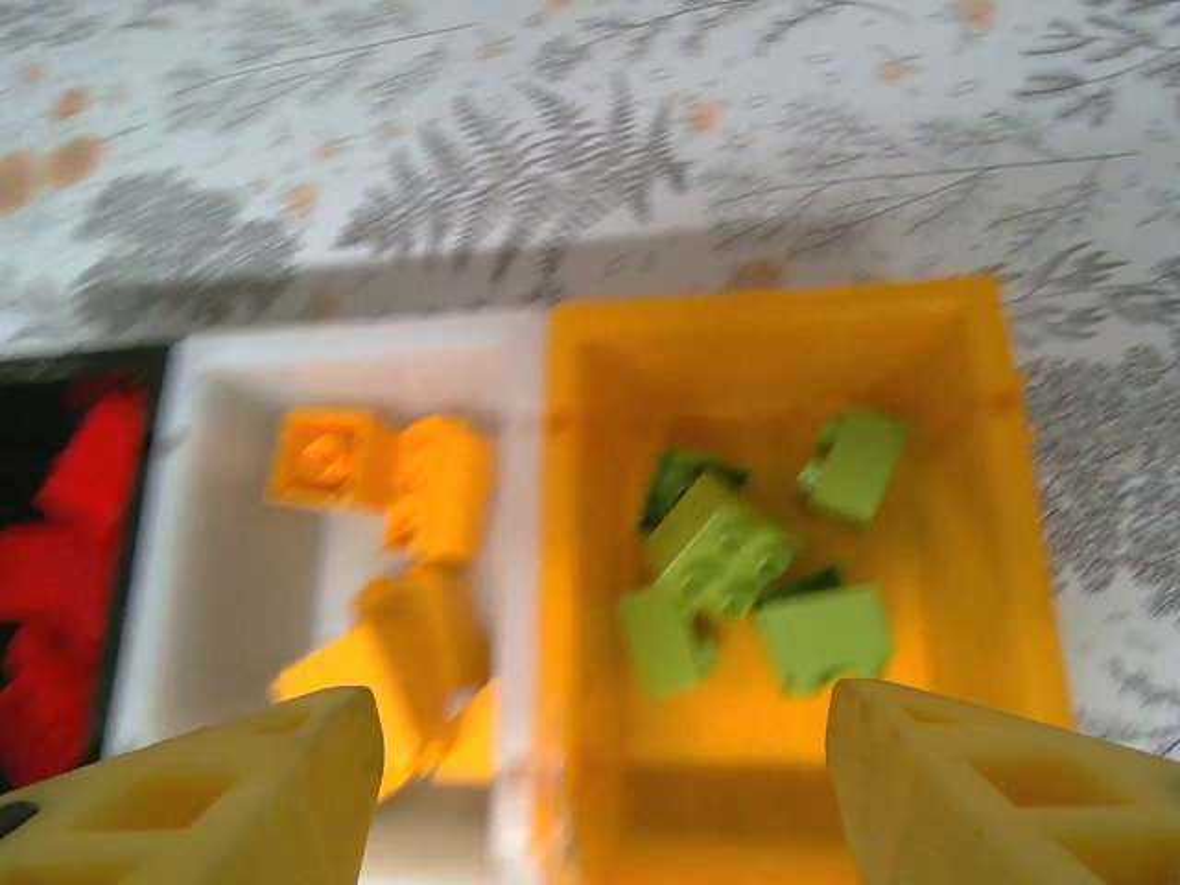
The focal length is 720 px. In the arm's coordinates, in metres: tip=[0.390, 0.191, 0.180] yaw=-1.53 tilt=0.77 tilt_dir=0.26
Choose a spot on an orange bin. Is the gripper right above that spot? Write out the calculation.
Orange bin: at (697, 784)
Going straight down, the gripper lands at: (692, 689)
Gap right in the image ≈ -0.003 m
Gap up in the image ≈ -0.030 m
Image right, in the arm's axes = (cos(yaw), sin(yaw)) = (cos(-1.53), sin(-1.53)) = (0.041, -0.999)
Image up, in the arm's axes = (-sin(yaw), cos(yaw)) = (0.999, 0.041)
Move = gap right * image right + gap up * image up = -0.003 * (0.041, -0.999) + (-0.030) * (0.999, 0.041) = (-0.030, 0.002) m
Goal = tip + move = (0.390, 0.191) + (-0.030, 0.002) = (0.360, 0.193) m
Distance to move = sqrt((-0.030)^2 + 0.002^2) = 0.030 m
Lined up (within 0.02 m)? 0.030 >= 0.02, so no
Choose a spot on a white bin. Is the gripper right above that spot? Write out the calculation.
White bin: at (244, 581)
Going straight down, the gripper lands at: (692, 689)
Gap right in the image ≈ -0.144 m
Gap up in the image ≈ 0.036 m
Image right, in the arm's axes = (cos(yaw), sin(yaw)) = (cos(-1.53), sin(-1.53)) = (0.041, -0.999)
Image up, in the arm's axes = (-sin(yaw), cos(yaw)) = (0.999, 0.041)
Move = gap right * image right + gap up * image up = -0.144 * (0.041, -0.999) + 0.036 * (0.999, 0.041) = (0.030, 0.145) m
Goal = tip + move = (0.390, 0.191) + (0.030, 0.145) = (0.420, 0.336) m
Distance to move = sqrt(0.030^2 + 0.145^2) = 0.148 m
Lined up (within 0.02 m)? 0.148 >= 0.02, so no
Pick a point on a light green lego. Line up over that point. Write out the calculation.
Light green lego: at (825, 635)
Going straight down, the gripper lands at: (692, 689)
Gap right in the image ≈ 0.038 m
Gap up in the image ≈ 0.013 m
Image right, in the arm's axes = (cos(yaw), sin(yaw)) = (cos(-1.53), sin(-1.53)) = (0.041, -0.999)
Image up, in the arm's axes = (-sin(yaw), cos(yaw)) = (0.999, 0.041)
Move = gap right * image right + gap up * image up = 0.038 * (0.041, -0.999) + 0.013 * (0.999, 0.041) = (0.015, -0.037) m
Goal = tip + move = (0.390, 0.191) + (0.015, -0.037) = (0.405, 0.154) m
Distance to move = sqrt(0.015^2 + (-0.037)^2) = 0.040 m
Lined up to begin with (within 0.02 m)? 0.040 >= 0.02, so no
